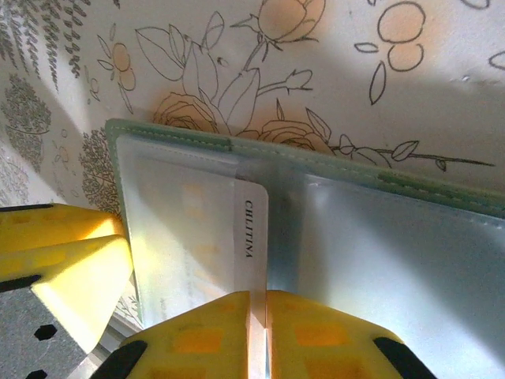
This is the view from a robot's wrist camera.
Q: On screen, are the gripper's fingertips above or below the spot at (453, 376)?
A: above
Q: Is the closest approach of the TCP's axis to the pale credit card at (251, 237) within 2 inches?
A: yes
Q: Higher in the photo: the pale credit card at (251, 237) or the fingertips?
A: the pale credit card at (251, 237)
